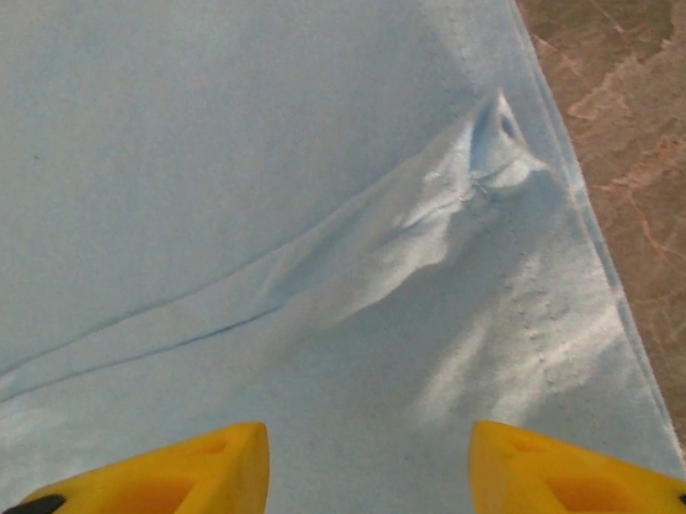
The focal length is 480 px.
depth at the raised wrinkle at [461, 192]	13 cm
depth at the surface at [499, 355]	13 cm
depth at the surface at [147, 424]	16 cm
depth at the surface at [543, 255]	12 cm
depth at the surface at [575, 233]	12 cm
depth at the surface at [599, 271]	12 cm
